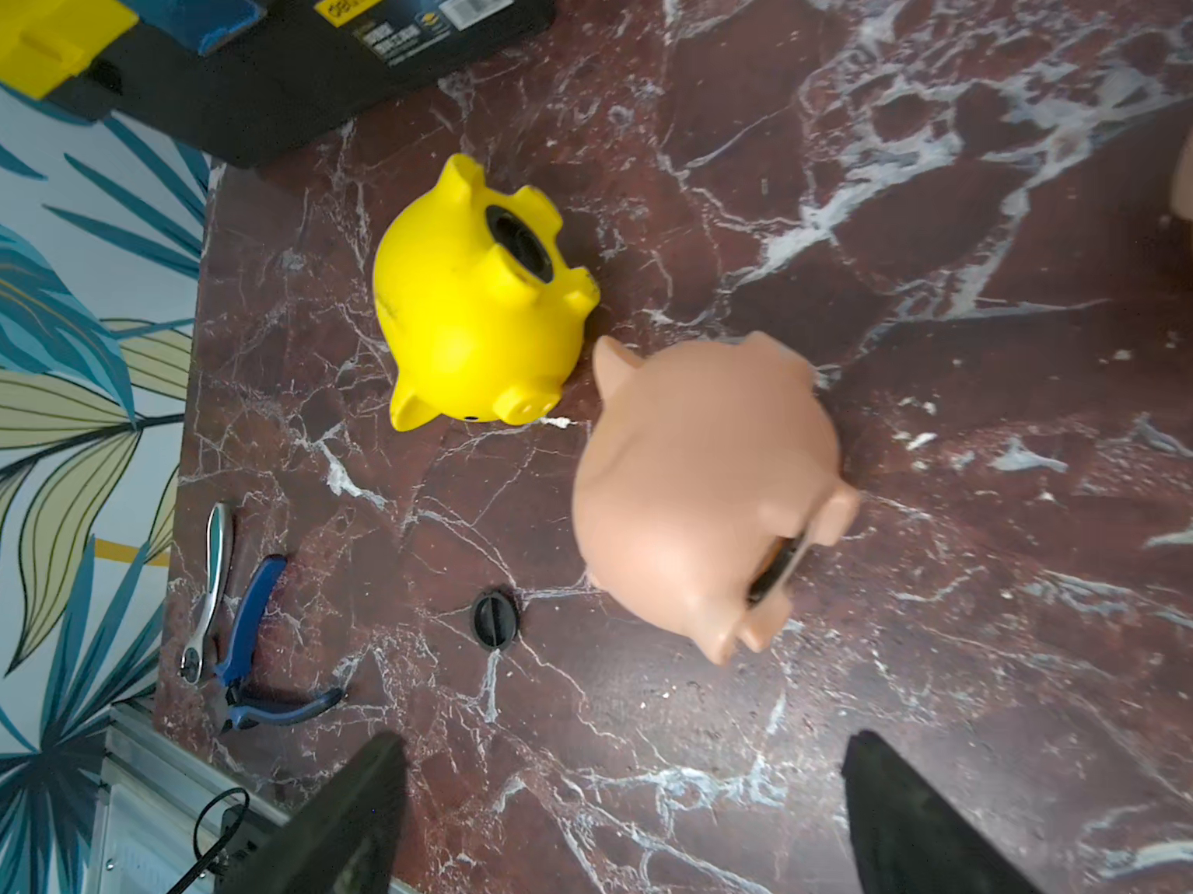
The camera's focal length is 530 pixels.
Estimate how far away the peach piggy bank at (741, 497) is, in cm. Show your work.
True size ≈ 10.5 cm
Edges: (573, 502), (858, 495)
Apparent size = √((858 - 573)² + (502 - 495)²) = 285 px
Distance = focal length · true size / apparent size = 530 · 10.5 / 285 = 19.5 cm
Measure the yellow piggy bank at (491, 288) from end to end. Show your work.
True size ≈ 11.0 cm
Edges: (375, 295), (595, 283)
Apparent size = √((595 - 375)² + (295 - 283)²) = 220 px
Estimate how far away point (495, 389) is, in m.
0.26
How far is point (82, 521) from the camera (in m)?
0.49
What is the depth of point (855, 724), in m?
0.25
